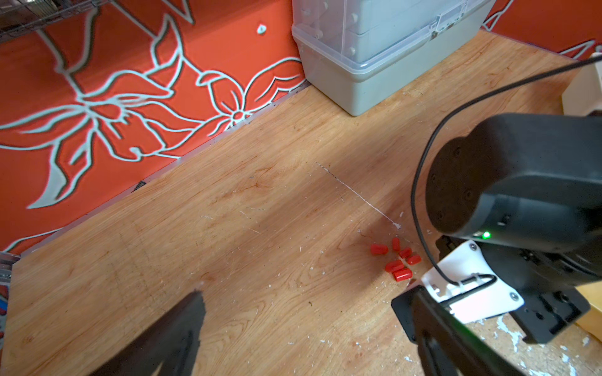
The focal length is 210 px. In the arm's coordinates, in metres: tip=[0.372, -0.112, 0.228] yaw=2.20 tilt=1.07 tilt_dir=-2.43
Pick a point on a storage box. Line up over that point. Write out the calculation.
Storage box: at (368, 44)
Spot straight below the gripper: (326, 323)
Error right in the picture ≈ 0.092 m
Error up in the picture ≈ 0.337 m
Picture right, in the arm's axes = (cos(yaw), sin(yaw)) = (cos(2.20), sin(2.20)) = (-0.589, 0.808)
Picture up, in the arm's axes = (-sin(yaw), cos(yaw)) = (-0.808, -0.589)
Move = error right × picture right + error up × picture up = 0.092 × (-0.589, 0.808) + 0.337 × (-0.808, -0.589) = (-0.326, -0.124) m
Goal = tip + move = (0.372, -0.112) + (-0.326, -0.124) = (0.046, -0.236) m
Distance to move = √((-0.326)² + (-0.124)²) = 0.349 m
Lined up already (within 0.02 m)? 0.349 ≥ 0.02, so no
